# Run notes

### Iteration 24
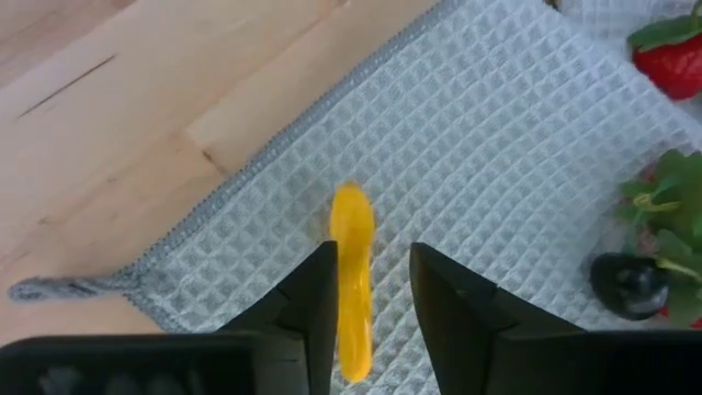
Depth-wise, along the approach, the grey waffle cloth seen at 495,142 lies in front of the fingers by 0.046 m.
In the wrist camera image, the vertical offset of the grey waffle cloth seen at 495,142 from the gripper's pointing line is 0.026 m up.

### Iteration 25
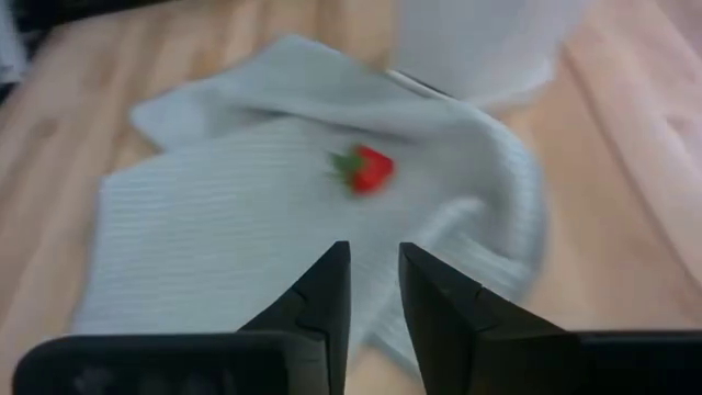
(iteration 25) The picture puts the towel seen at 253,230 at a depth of 0.255 m.
